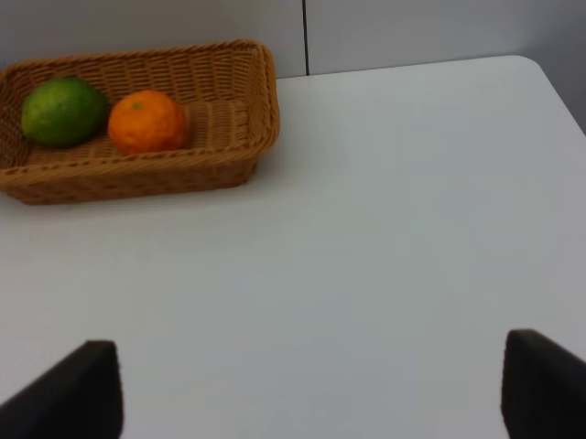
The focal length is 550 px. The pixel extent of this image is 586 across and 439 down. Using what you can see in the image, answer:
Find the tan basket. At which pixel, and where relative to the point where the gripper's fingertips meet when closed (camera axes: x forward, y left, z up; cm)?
(138, 175), offset (36.8, 14.0, 7.3)

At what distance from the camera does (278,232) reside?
1.613 feet

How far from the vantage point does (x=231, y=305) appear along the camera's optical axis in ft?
1.454

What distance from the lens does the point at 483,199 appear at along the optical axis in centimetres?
50.0

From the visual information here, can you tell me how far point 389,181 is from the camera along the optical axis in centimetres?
52.5

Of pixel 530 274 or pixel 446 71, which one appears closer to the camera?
pixel 530 274

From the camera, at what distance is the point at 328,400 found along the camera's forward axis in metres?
0.384

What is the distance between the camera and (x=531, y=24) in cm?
62.0

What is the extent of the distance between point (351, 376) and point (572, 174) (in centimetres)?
29.0

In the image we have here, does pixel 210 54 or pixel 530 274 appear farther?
pixel 210 54

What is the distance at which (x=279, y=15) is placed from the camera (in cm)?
59.0

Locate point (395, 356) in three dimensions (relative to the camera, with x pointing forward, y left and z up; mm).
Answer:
(402, -74, -97)

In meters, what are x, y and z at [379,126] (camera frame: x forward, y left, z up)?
(0.580, -0.091, 0.101)

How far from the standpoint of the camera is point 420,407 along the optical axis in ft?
1.234

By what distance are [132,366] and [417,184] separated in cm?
29.6

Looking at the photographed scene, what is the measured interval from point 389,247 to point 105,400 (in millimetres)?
378

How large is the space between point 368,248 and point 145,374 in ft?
0.673
